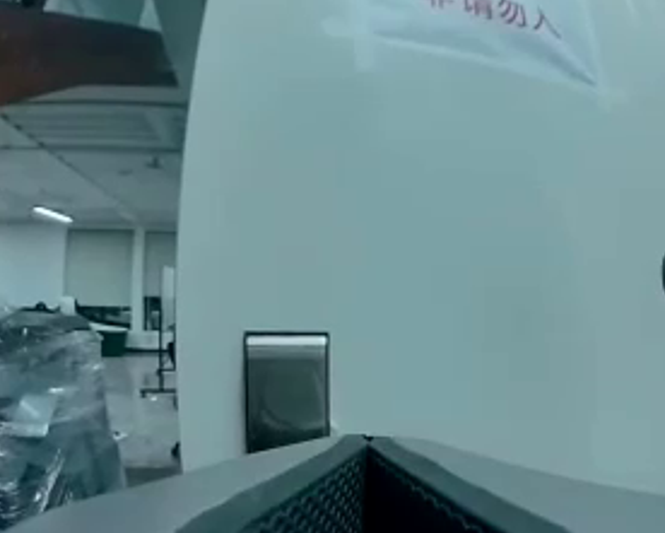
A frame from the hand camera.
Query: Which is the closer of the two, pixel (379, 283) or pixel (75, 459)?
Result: pixel (379, 283)
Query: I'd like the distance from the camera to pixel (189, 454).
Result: about 27.9 centimeters
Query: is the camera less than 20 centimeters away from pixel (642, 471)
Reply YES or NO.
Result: NO
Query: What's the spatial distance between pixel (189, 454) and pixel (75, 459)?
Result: about 73.1 centimeters
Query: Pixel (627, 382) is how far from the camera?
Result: about 33.3 centimeters
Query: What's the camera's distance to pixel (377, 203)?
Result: about 30.8 centimeters
